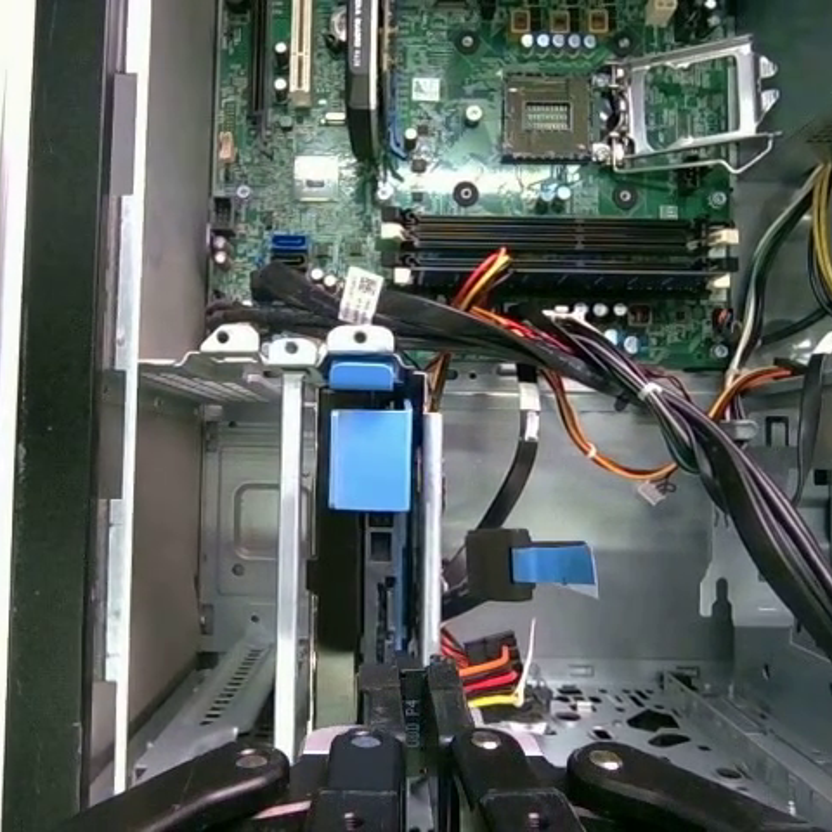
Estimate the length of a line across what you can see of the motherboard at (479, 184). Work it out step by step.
Real size ≈ 24.2 cm
Endpoints: (214, 184), (730, 184)
Size in the image = 730 - 214 = 516 px
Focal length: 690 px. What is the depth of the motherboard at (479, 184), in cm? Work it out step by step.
Distance = focal length × real size / size in the image = 690 × 24.2 / 516 = 32.4 cm
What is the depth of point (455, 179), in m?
0.323
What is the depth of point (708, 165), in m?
0.315
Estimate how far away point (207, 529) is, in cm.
32.8
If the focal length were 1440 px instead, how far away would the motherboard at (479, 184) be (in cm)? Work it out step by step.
Distance = focal length × real size / size in the image = 1440 × 24.2 / 516 = 67.5 cm
